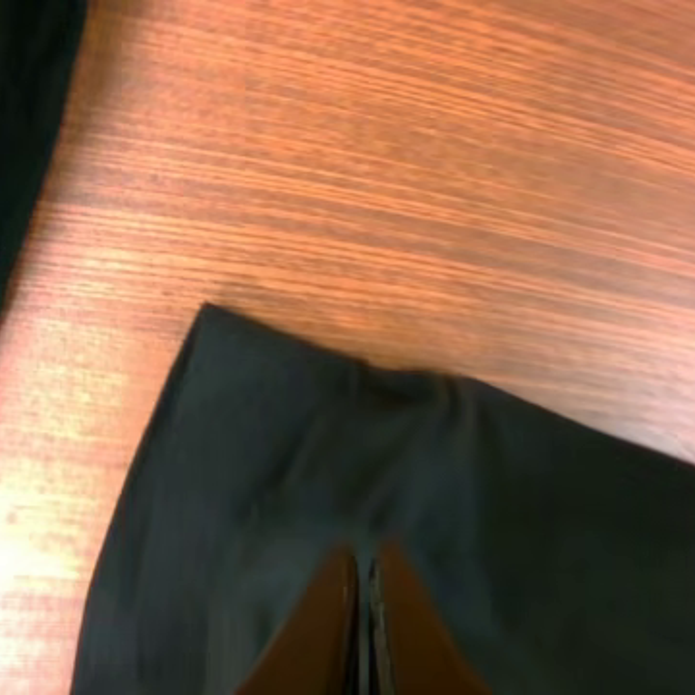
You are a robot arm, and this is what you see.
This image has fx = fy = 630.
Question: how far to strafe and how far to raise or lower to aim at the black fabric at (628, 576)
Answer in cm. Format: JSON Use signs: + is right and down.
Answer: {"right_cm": 11.7, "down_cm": 14.2}

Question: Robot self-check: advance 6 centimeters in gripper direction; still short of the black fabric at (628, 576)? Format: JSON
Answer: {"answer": true}

